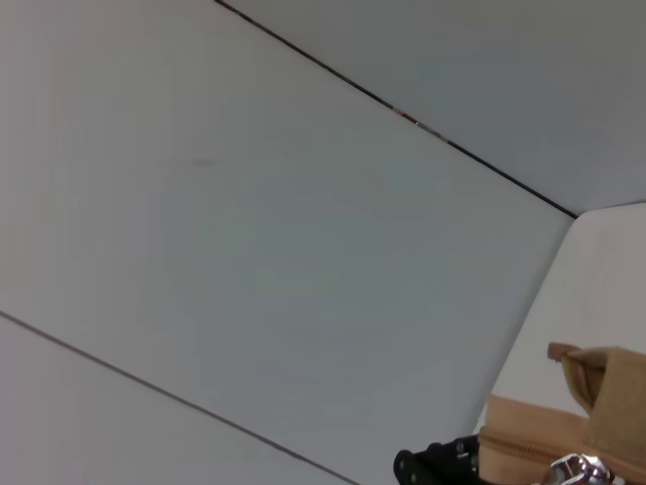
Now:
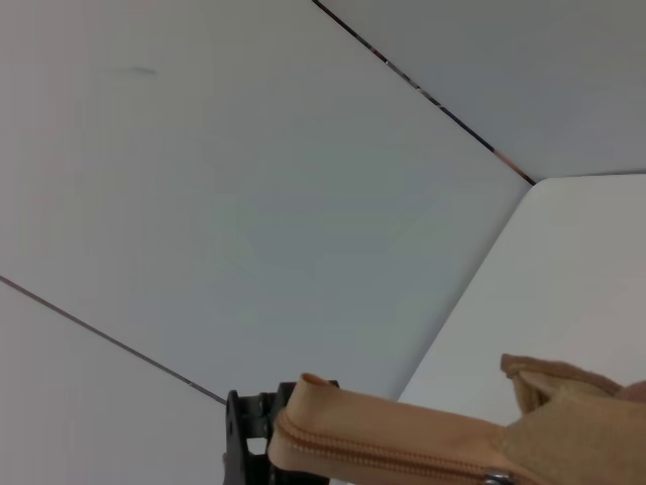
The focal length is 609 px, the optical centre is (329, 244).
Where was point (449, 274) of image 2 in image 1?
[504, 313]
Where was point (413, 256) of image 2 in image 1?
[465, 299]
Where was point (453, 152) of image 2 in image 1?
[492, 196]
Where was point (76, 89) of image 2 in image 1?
[145, 185]
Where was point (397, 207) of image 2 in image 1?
[443, 255]
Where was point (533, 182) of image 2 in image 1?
[575, 216]
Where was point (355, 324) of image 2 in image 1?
[417, 371]
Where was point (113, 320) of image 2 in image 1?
[193, 387]
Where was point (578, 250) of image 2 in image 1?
[623, 278]
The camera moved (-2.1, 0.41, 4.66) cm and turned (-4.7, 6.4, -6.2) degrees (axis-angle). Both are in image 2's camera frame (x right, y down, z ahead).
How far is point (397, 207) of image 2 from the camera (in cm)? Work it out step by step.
Same point in image 1: (443, 255)
Lens distortion: small
Corrected for the turn = (443, 255) rotated by (4.7, -6.4, 6.2) degrees = (375, 214)
Shift in x = 375 − 397 = -22 px
Pixels from centre = 375 − 329 = 46 px
Depth = (focal length × move right − pixels from centre × move ahead) / shift = (609 × (-2.1) − 46 × 4.66) / (-22) = (-1278.9 − 214.36) / (-22) = -1493.26 / (-22) = 67.9 cm
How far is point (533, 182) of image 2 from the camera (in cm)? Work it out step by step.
Same point in image 1: (575, 216)
Lens distortion: small
Corrected for the turn = (575, 216) rotated by (4.7, -6.4, 6.2) degrees = (504, 190)
Shift in x = 504 − 533 = -29 px
Pixels from centre = 504 − 329 = 175 px
Depth = (focal length × move right − pixels from centre × move ahead) / shift = (609 × (-2.1) − 175 × 4.66) / (-29) = (-1278.9 − 815.5) / (-29) = -2094.4 / (-29) = 72.2 cm
